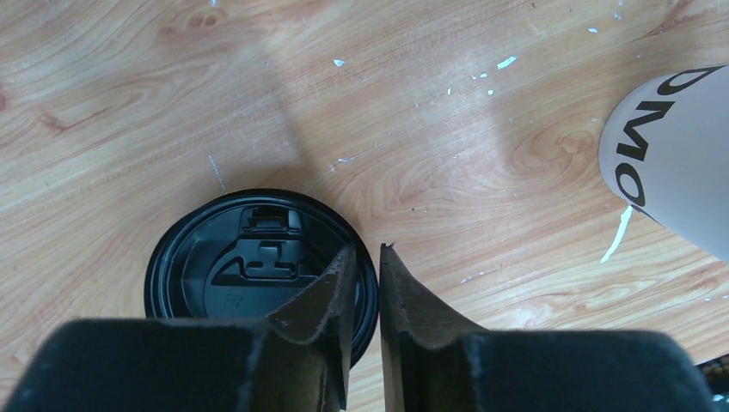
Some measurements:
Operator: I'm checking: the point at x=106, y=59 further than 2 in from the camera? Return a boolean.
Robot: true
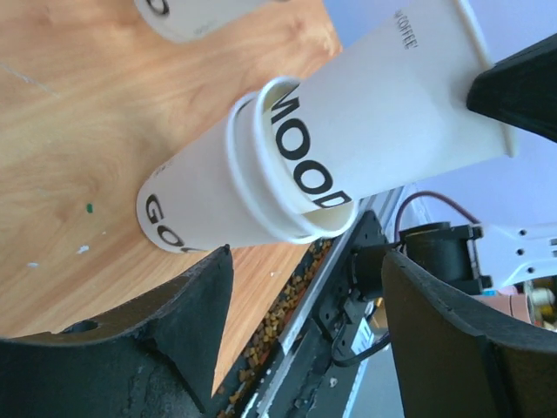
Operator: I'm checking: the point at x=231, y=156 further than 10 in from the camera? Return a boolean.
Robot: false
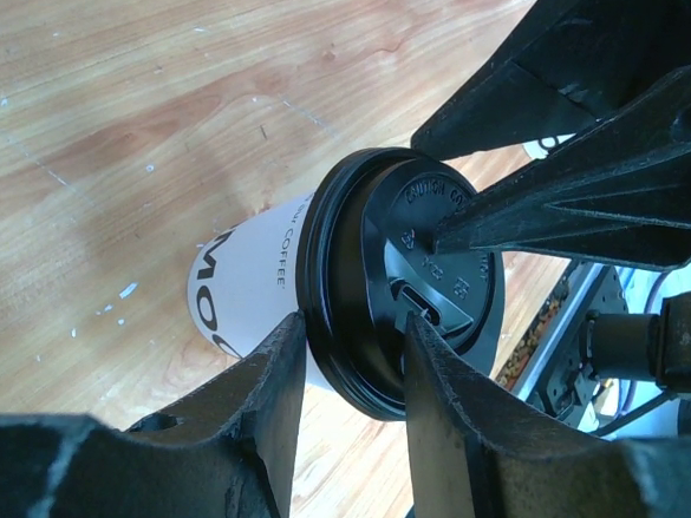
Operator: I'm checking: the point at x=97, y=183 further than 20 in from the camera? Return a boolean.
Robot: false
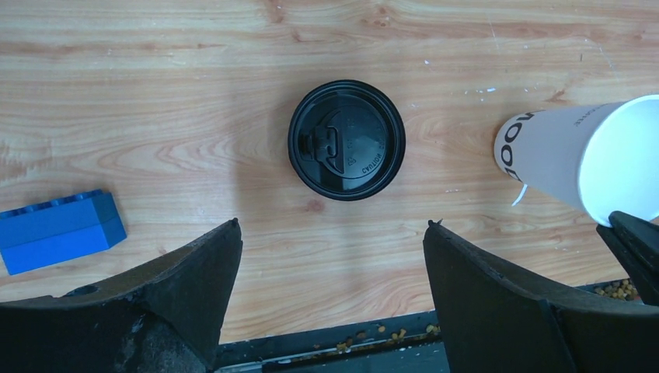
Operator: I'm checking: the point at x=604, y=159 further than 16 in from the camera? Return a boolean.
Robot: false
